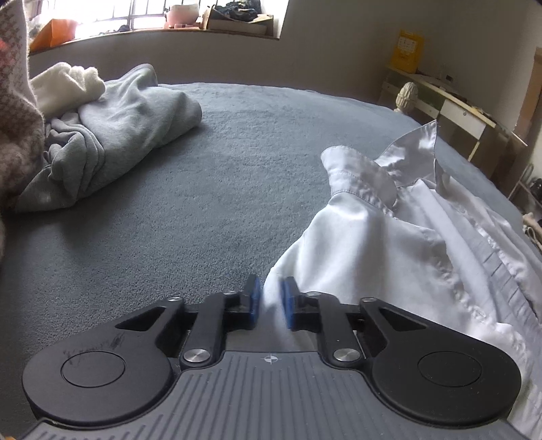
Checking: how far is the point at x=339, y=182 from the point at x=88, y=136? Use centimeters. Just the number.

25.0

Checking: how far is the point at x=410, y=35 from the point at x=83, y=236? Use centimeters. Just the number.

171.5

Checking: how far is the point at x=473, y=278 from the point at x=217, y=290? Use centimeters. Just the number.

24.4

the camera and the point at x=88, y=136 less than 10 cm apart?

No.

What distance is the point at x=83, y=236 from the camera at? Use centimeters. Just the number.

16.1

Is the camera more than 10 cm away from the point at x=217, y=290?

Yes.

